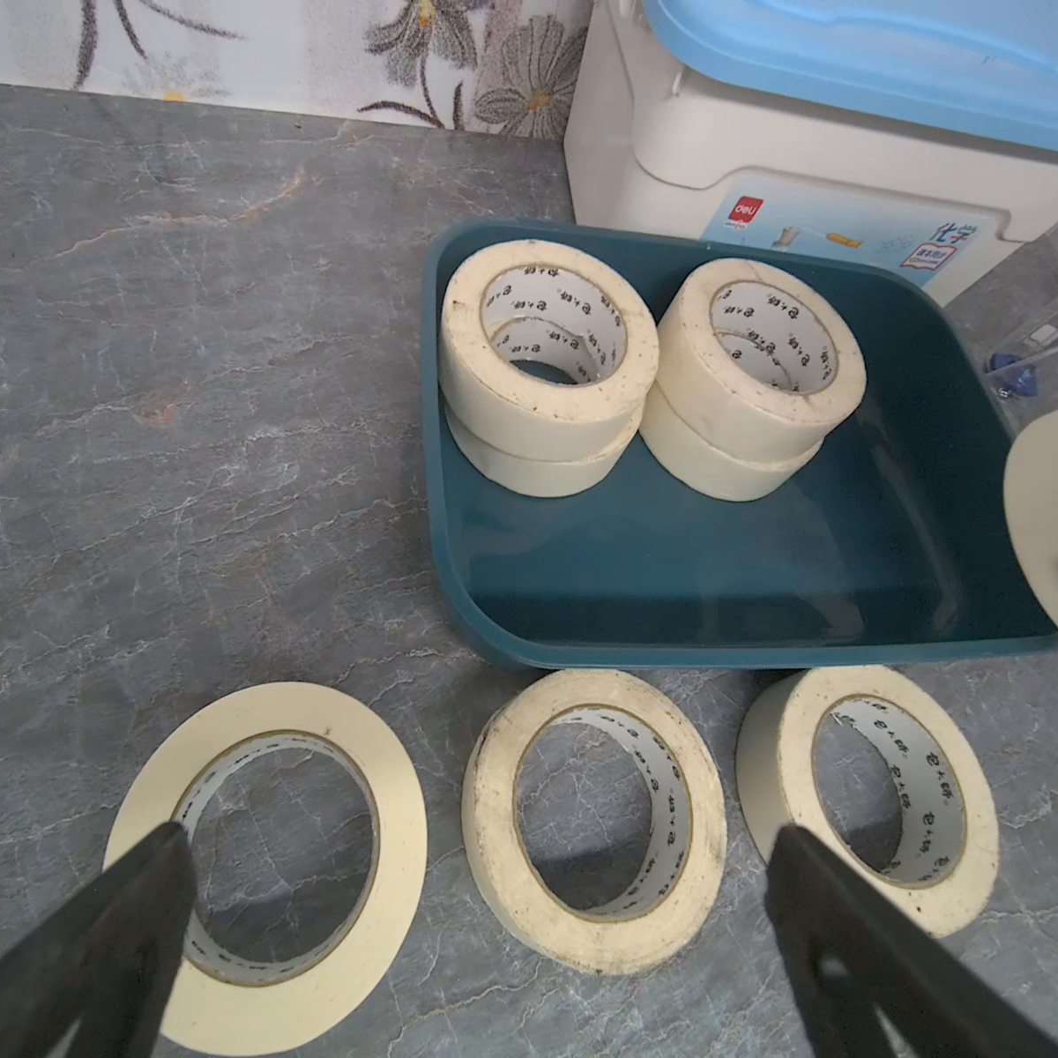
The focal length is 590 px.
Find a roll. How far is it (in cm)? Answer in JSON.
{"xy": [627, 935], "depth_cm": 23.2}
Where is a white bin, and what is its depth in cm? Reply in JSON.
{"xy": [920, 141], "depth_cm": 31.9}
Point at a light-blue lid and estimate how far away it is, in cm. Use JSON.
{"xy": [1020, 71], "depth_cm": 31.6}
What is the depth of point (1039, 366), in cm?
45.5
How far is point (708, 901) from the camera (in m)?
0.243
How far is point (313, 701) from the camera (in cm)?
24.7
